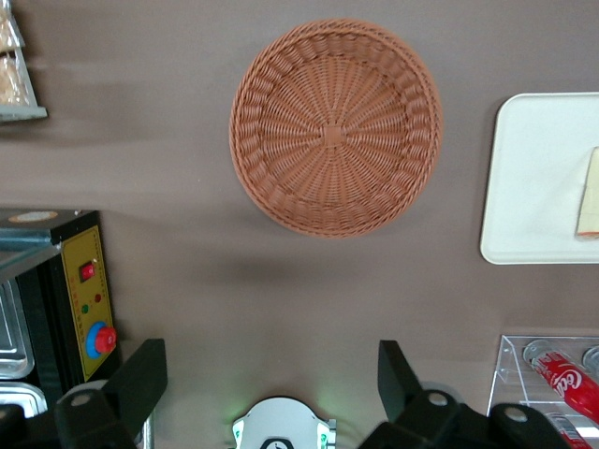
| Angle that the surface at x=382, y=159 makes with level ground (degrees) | 2 |
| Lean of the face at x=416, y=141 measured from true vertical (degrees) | 32 |
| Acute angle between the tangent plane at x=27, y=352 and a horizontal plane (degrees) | 18 |
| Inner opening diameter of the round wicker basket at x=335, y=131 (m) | 0.275 |
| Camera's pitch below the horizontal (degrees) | 74 |
